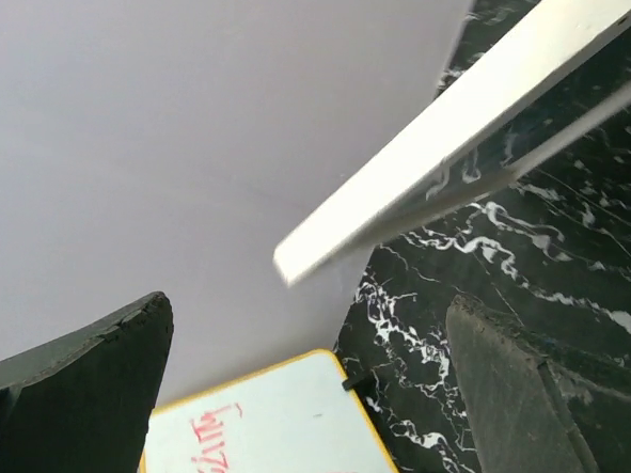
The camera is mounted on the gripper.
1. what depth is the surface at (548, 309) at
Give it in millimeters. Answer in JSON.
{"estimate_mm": 430}
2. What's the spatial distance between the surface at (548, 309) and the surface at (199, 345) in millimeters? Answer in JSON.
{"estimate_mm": 427}
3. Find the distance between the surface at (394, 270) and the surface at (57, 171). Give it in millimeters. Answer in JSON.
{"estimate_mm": 426}
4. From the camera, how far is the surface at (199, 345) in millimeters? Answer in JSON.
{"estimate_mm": 618}
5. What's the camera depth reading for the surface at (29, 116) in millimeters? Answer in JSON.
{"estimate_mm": 472}
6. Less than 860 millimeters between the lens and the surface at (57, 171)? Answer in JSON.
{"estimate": true}
